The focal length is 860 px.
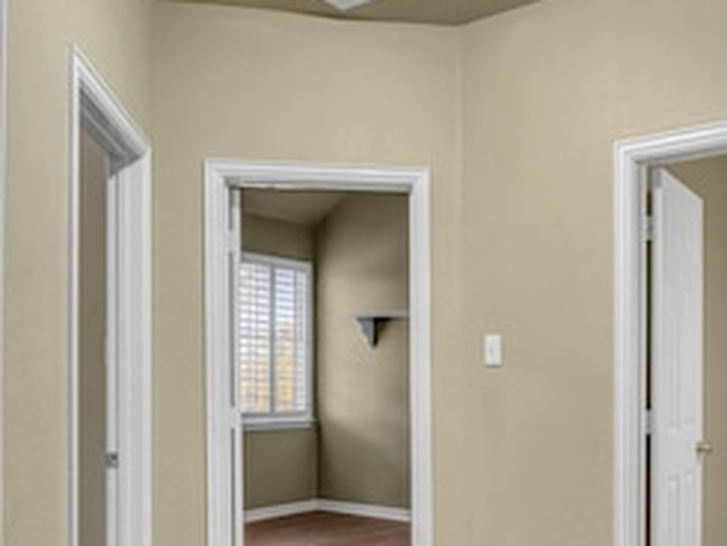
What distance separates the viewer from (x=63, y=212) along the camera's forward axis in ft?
7.80

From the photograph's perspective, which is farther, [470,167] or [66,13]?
[470,167]

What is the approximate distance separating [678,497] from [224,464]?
1.74m

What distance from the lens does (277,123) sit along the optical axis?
11.4 feet

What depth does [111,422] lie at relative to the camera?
124 inches

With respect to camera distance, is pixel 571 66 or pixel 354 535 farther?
pixel 354 535

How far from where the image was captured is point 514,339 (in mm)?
3224

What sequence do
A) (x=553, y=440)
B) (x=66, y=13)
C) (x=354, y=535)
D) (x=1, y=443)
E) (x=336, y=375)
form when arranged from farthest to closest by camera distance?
(x=336, y=375) → (x=354, y=535) → (x=553, y=440) → (x=66, y=13) → (x=1, y=443)

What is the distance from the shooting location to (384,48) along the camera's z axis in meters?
3.53

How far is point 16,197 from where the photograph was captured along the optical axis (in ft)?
6.78

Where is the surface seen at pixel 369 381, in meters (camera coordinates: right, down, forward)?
(0.09, 0.95, 7.46)

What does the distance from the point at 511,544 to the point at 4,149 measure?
7.09 ft

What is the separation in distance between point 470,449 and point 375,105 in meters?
1.39

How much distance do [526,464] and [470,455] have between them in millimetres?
267

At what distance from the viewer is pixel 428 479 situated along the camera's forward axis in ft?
11.0

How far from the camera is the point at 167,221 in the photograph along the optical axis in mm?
3390

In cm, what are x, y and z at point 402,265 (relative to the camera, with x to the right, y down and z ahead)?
(36, -4, 726)

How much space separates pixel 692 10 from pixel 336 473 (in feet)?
18.1

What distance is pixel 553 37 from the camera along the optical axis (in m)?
3.23

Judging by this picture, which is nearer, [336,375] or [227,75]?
[227,75]

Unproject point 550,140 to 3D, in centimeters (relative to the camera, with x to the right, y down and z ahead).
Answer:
(71, -48, 320)

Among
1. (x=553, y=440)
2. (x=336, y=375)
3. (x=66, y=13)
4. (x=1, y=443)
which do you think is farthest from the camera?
(x=336, y=375)

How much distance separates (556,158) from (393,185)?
2.25ft
